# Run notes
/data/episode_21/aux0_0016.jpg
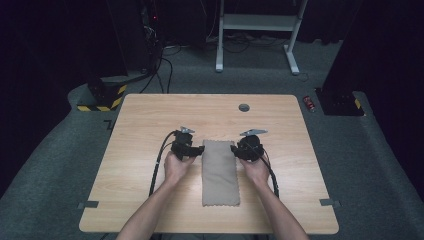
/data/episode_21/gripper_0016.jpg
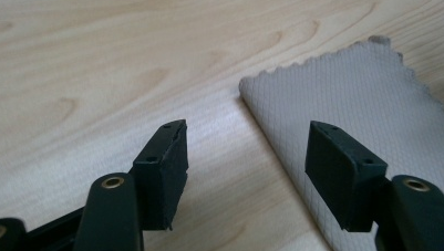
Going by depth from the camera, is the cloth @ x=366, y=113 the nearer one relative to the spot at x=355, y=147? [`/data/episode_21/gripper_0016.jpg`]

No.

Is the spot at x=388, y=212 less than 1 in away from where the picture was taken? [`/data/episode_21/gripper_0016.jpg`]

No.

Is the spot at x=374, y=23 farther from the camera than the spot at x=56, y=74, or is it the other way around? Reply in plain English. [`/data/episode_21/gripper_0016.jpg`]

The spot at x=374, y=23 sits farther back.

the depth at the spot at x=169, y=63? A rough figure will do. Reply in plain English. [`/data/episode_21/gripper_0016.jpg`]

Its depth is about 6 in.

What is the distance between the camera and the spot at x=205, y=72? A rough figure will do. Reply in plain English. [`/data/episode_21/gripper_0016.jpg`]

About 6 in from the camera.

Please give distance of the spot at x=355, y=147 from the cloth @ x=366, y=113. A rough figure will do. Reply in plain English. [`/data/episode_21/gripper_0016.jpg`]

Somewhere around 3 in.

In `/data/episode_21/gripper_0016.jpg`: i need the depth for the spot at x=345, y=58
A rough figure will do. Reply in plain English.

I'd say 6 in.

